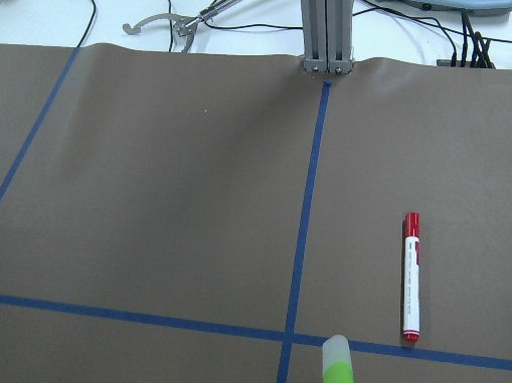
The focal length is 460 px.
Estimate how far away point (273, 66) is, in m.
0.677
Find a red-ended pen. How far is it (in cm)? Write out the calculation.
Pixel: (411, 223)
Opposite edges: (410, 213), (410, 341)
Size in the image = 341 - 213 = 128 px
True size ≈ 14.5 cm
Depth = focal length * true size / size in the image = 460 * 14.5 / 128 = 52.1 cm
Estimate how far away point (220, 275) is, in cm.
52.5
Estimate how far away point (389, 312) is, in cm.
49.2
